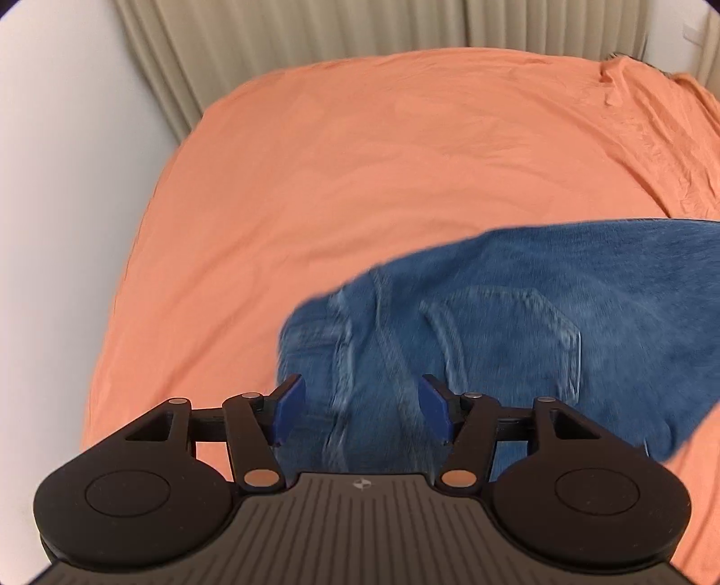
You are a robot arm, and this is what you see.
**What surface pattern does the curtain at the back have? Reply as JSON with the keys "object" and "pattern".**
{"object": "curtain", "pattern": "vertical folds"}

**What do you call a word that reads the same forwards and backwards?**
a palindrome

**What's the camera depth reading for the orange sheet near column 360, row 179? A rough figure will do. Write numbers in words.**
Sixteen inches.

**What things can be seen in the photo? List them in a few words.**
denim garment, orange sheet, pale curtain, wall, black gripper

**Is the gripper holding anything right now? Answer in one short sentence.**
No, its fingers are apart and nothing is gripped between them.

